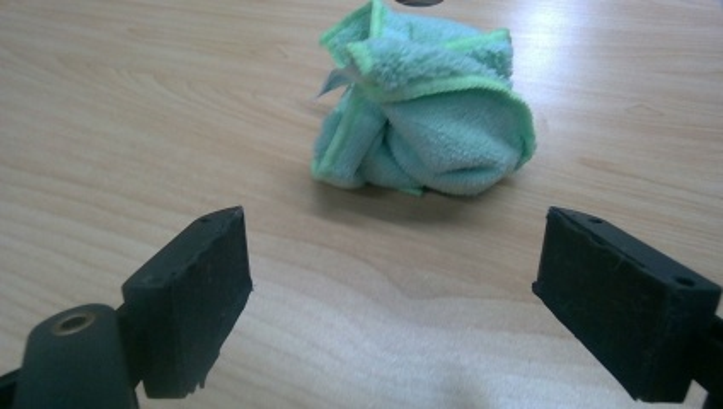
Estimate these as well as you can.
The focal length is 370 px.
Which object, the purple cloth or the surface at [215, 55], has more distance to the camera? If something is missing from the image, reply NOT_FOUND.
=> NOT_FOUND
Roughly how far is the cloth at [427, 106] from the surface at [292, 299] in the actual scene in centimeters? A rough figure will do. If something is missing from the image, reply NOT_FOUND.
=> 10 cm
